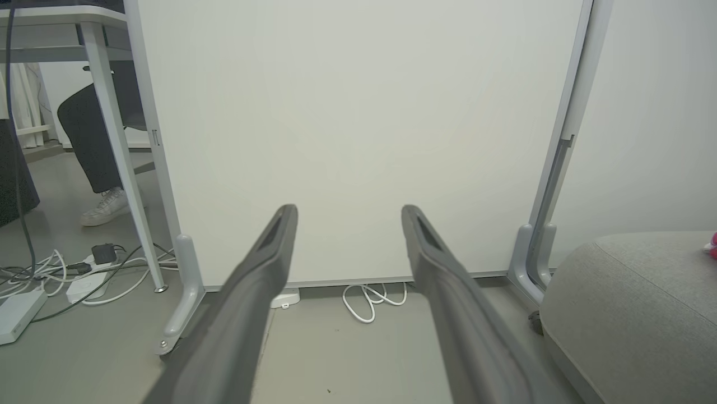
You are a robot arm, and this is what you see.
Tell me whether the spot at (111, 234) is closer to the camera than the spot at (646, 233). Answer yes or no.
No.

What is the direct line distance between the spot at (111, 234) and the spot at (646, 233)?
About 1870 millimetres.

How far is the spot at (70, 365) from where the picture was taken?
Roughly 606 millimetres.

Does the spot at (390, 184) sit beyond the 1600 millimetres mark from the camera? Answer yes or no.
No.

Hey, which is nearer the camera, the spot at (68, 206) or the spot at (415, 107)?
Closer: the spot at (415, 107)

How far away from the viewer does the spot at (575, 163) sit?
The depth is 754 millimetres.

